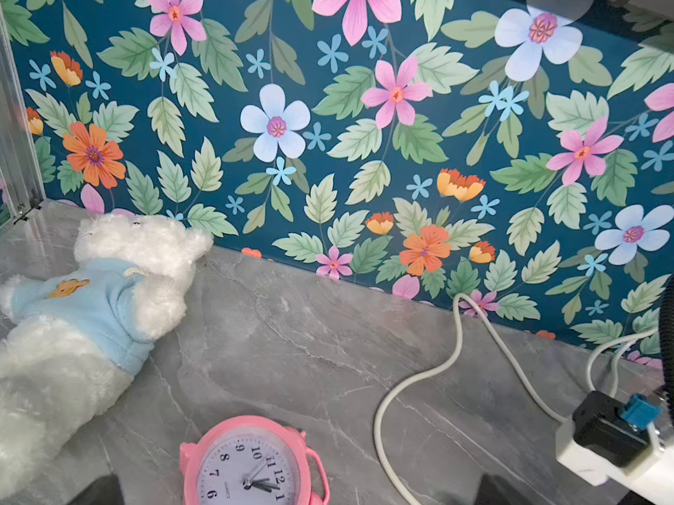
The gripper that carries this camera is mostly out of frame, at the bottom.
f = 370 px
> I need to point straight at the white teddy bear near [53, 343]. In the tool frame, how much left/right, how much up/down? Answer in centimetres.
left by 19.7 centimetres, down by 7.9 centimetres
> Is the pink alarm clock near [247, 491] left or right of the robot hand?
left
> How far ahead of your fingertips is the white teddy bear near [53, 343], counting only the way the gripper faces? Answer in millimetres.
around 176 millimetres
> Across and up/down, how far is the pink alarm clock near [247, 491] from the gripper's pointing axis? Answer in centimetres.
left by 4.6 centimetres, down by 18.3 centimetres
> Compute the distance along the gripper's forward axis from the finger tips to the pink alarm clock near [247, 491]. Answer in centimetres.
around 13.2 centimetres
